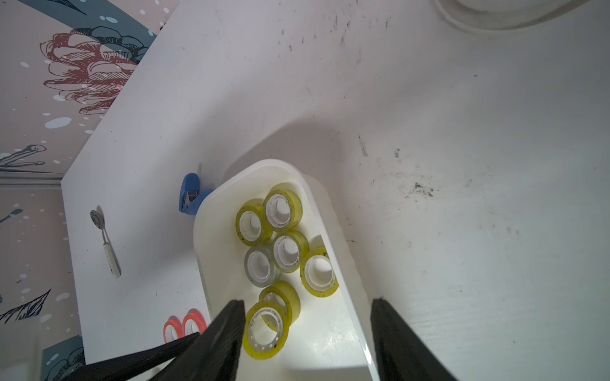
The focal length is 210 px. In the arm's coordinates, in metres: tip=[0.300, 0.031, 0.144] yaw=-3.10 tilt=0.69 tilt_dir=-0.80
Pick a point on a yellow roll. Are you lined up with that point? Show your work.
Yellow roll: at (253, 228)
Spot straight below the gripper: (371, 247)
Gap right in the image ≈ -0.147 m
Gap up in the image ≈ 0.009 m
Image right, in the arm's axes = (cos(yaw), sin(yaw)) = (cos(-3.10), sin(-3.10)) = (-0.999, -0.042)
Image up, in the arm's axes = (-sin(yaw), cos(yaw)) = (0.042, -0.999)
Move = gap right × image right + gap up × image up = -0.147 × (-0.999, -0.042) + 0.009 × (0.042, -0.999) = (0.147, -0.003) m
Goal = tip + move = (0.300, 0.031) + (0.147, -0.003) = (0.447, 0.028) m
Distance to move = √(0.147² + (-0.003)²) = 0.147 m
Lined up (within 0.02 m)? 0.147 ≥ 0.02, so no
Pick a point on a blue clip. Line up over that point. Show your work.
Blue clip: at (191, 199)
Spot straight below the gripper: (371, 247)
Gap right in the image ≈ -0.267 m
Gap up in the image ≈ 0.042 m
Image right, in the arm's axes = (cos(yaw), sin(yaw)) = (cos(-3.10), sin(-3.10)) = (-0.999, -0.042)
Image up, in the arm's axes = (-sin(yaw), cos(yaw)) = (0.042, -0.999)
Move = gap right × image right + gap up × image up = -0.267 × (-0.999, -0.042) + 0.042 × (0.042, -0.999) = (0.268, -0.031) m
Goal = tip + move = (0.300, 0.031) + (0.268, -0.031) = (0.568, 0.000) m
Distance to move = √(0.268² + (-0.031)²) = 0.270 m
Lined up already (within 0.02 m)? 0.270 ≥ 0.02, so no
